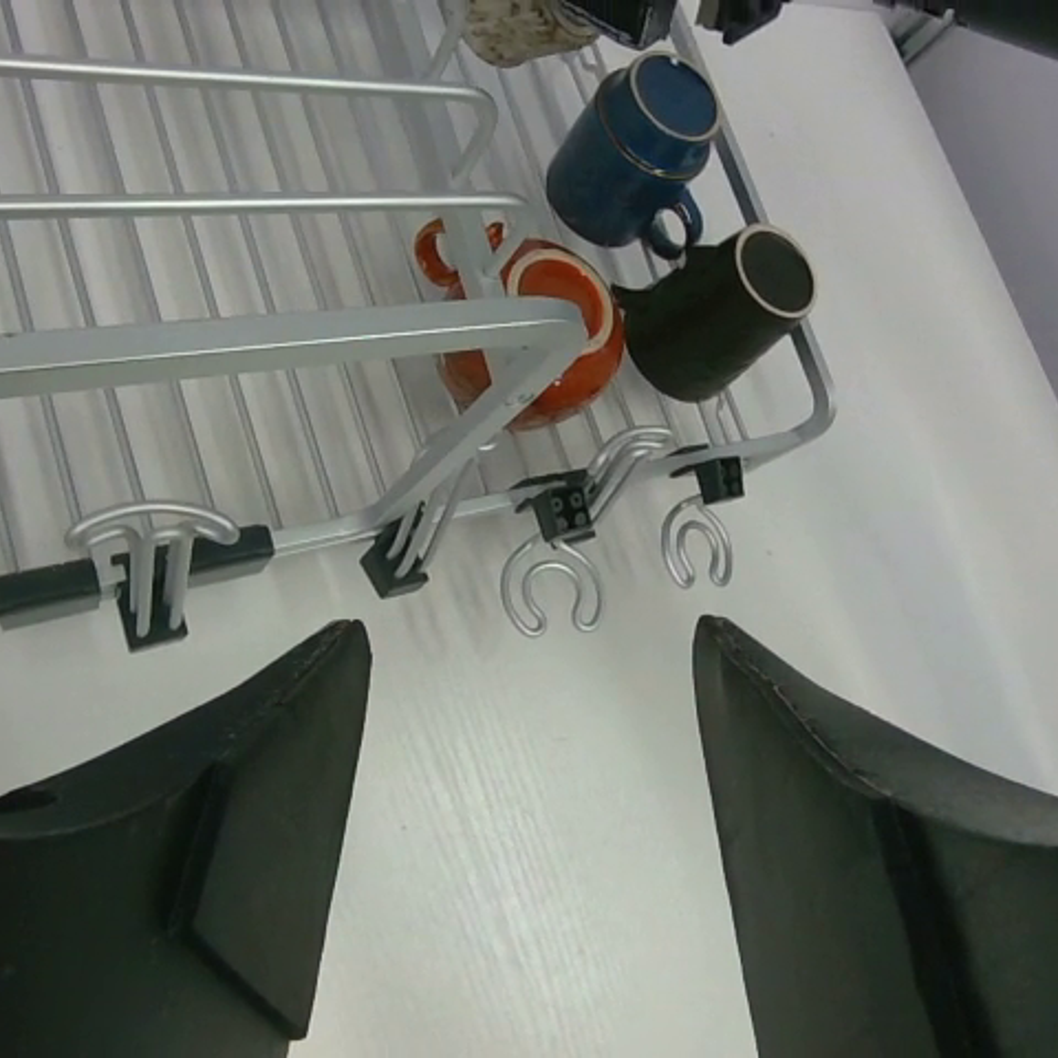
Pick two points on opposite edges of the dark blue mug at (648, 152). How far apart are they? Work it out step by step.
True span ≈ 7.1 cm
Endpoints: (566, 140), (707, 162)
Span in the image = √((707 - 566)² + (162 - 140)²) = 143 px
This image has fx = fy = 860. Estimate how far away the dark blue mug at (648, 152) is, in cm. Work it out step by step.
Depth = focal length × true span / span in the image = 860 × 7.1 / 143 = 42.7 cm
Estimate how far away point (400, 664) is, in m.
0.40
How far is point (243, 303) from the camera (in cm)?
41.1
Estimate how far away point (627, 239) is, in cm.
45.8
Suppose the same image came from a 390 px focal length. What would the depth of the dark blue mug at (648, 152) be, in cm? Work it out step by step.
Depth = focal length × true span / span in the image = 390 × 7.1 / 143 = 19.4 cm
